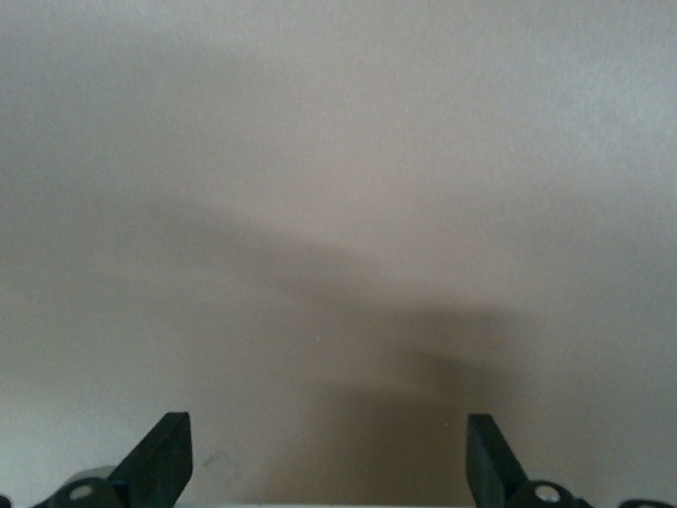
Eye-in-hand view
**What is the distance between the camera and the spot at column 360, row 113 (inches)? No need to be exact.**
approx. 9 in

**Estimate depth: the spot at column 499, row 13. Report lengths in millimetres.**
approx. 212 mm

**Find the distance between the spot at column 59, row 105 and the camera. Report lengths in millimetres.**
approx. 247 mm

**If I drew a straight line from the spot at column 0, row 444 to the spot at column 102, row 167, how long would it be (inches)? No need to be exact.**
approx. 9 in

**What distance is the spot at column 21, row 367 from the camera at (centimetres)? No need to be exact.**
approx. 30 cm

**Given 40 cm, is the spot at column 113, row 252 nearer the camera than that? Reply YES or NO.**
YES

